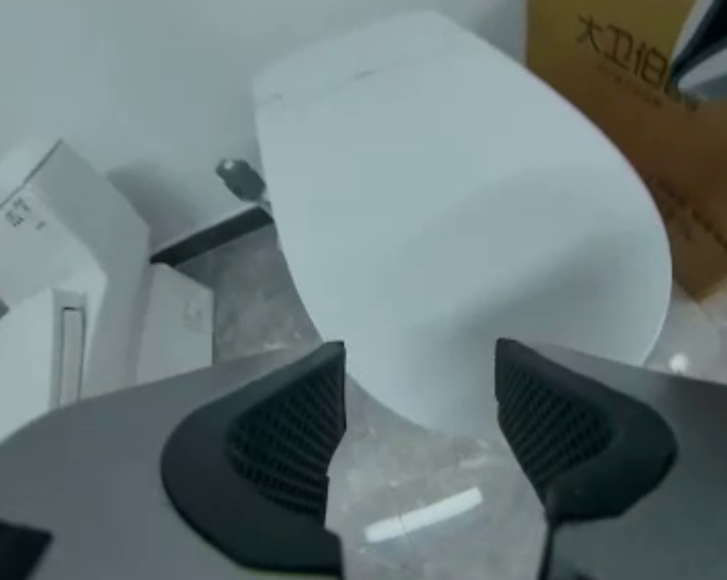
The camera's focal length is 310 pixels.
Distance (the spot at [418, 310], the spot at [324, 60]) (millimetres) = 478
the spot at [418, 310]/the spot at [626, 137] closer to camera = spot at [418, 310]
the spot at [225, 353] z-depth (millimetres) = 897
the spot at [322, 430] camera distance (millimetres) = 95
line length the spot at [548, 43] to the spot at [269, 106] (millimetres) = 750
